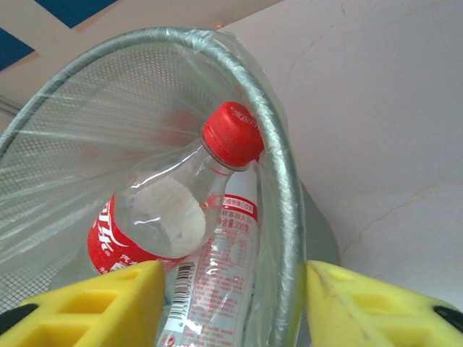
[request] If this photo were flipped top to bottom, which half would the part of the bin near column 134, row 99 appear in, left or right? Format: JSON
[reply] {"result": "left"}
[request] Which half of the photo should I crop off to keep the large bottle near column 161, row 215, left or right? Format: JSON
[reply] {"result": "right"}
